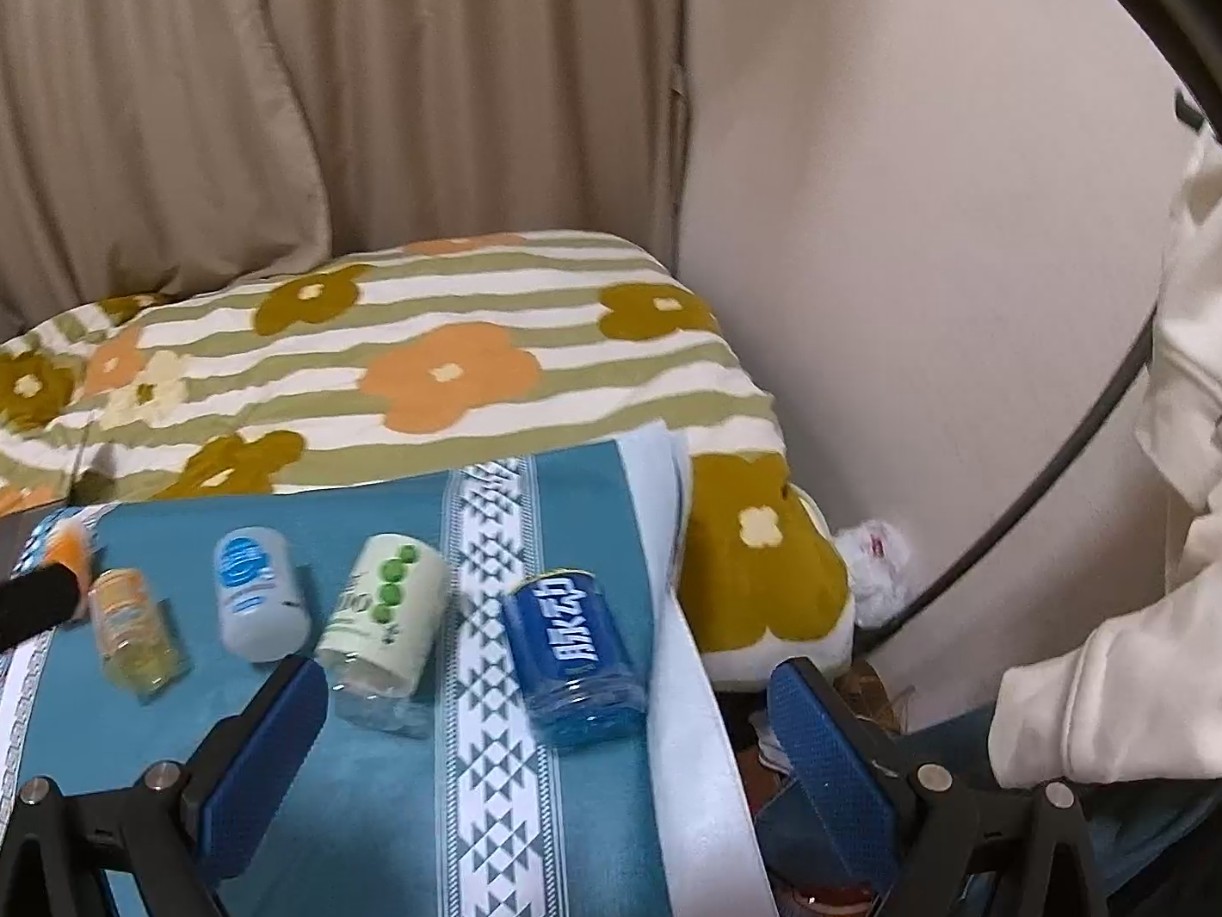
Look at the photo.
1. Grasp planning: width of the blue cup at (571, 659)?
around 6.1 centimeters
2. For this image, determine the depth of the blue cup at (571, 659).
around 26.3 centimeters
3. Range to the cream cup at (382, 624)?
around 28.0 centimeters
